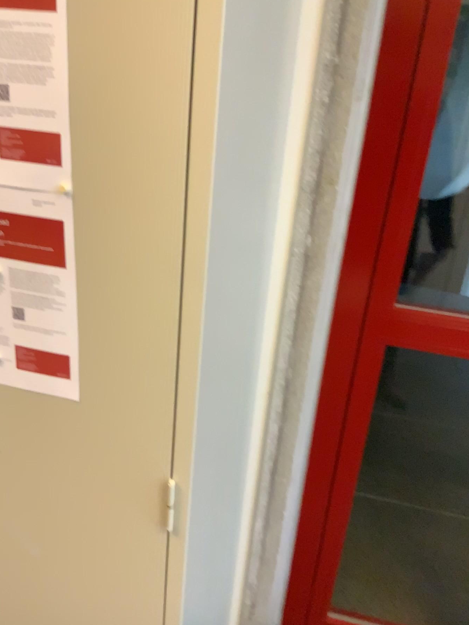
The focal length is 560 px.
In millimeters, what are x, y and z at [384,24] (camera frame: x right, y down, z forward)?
(285, -547, 1065)

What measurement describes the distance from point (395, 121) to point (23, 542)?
3.44ft

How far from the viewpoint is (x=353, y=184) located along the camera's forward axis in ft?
3.84

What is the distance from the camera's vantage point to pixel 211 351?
0.80m

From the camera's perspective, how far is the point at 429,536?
2.16 meters

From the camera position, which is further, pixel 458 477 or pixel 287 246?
pixel 458 477

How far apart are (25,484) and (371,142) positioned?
3.00ft

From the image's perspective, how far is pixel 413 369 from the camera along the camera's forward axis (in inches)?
136

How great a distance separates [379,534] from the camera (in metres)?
2.15

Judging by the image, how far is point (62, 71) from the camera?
0.64m

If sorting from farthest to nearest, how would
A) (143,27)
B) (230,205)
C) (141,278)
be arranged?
(230,205) → (141,278) → (143,27)

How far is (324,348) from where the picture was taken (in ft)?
4.30

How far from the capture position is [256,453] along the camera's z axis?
137 cm

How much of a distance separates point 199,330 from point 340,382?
0.71 m

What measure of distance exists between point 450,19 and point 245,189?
58cm

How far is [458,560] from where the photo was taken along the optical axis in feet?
6.76

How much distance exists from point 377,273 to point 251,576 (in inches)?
36.2

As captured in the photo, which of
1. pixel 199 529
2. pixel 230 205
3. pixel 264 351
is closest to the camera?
pixel 230 205

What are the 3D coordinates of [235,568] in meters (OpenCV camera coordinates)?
(0.00, 0.69, 1.52)

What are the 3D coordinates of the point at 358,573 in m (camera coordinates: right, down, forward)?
(0.44, 0.92, 1.97)

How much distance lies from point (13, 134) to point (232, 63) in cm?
28

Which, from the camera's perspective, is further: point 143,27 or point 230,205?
point 230,205

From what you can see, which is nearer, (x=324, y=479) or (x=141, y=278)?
(x=141, y=278)
